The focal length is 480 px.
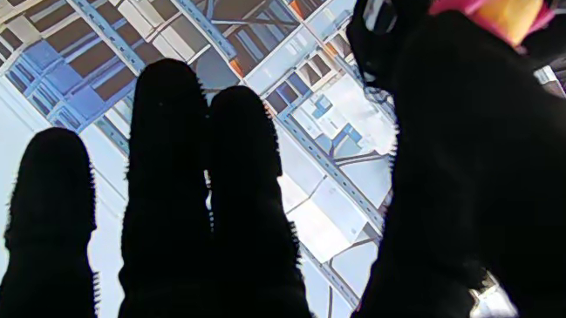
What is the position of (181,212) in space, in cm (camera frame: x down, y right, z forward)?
(1.2, -2.4, 11.1)

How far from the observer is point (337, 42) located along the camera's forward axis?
67.7cm

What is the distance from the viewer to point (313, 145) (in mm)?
606

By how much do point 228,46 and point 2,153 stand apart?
273mm

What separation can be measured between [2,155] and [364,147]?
1.457ft

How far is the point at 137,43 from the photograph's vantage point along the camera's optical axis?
0.487 meters

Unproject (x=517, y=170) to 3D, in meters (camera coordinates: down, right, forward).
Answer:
(0.001, 0.032, 0.067)

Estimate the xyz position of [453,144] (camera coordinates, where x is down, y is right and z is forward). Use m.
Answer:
(-0.003, 0.027, 0.077)

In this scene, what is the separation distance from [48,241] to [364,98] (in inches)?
23.98

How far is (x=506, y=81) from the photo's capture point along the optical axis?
0.247 ft

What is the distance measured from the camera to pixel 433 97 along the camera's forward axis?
0.263 feet

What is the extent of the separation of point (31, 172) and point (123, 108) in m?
0.365

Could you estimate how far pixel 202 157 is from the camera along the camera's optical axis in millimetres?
117

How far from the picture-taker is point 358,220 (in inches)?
24.68

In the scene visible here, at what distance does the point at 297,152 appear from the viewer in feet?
1.932

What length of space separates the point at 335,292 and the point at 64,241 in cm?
49.6

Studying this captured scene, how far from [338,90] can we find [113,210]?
0.349 meters

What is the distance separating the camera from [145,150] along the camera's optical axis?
0.113 meters
